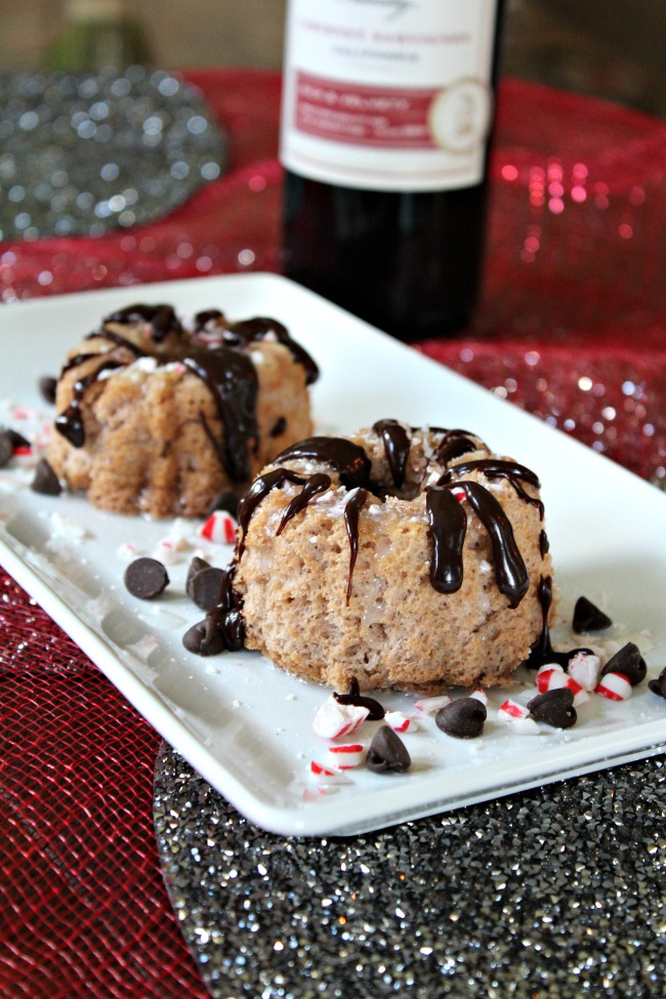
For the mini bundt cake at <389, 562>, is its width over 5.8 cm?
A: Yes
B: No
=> A
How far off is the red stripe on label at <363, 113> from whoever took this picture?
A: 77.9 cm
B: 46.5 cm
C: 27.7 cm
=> A
